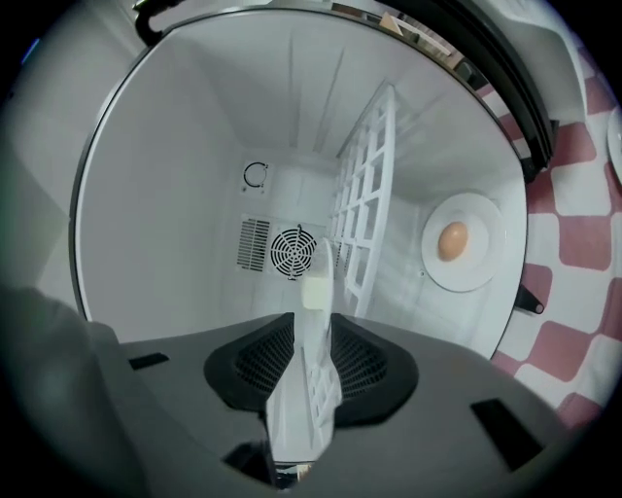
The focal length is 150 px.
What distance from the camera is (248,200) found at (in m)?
0.23

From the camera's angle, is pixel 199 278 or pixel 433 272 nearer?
pixel 199 278

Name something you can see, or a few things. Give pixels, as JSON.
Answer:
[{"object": "white wire rack", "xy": [374, 186]}, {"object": "white plate", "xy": [486, 209]}, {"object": "thin white strip", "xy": [329, 279]}, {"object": "food", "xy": [452, 240]}]

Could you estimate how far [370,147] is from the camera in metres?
0.11

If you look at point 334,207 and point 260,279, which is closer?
point 334,207

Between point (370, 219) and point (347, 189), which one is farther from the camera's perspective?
point (370, 219)

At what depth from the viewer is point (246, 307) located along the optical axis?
0.800 ft

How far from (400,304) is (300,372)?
0.24 metres

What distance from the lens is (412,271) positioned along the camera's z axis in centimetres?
27.3

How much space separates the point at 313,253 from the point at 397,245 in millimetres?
175

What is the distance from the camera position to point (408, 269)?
0.28 meters

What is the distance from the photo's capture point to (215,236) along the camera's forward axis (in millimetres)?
206

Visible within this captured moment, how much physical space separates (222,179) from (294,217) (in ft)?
0.43

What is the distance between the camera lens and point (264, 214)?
0.24 meters

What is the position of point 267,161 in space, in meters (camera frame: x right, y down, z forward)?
(-0.075, -0.143, 0.228)

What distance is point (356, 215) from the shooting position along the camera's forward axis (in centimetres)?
14.1

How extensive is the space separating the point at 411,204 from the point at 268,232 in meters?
0.29

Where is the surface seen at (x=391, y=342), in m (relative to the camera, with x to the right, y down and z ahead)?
(0.041, 0.050, 0.062)
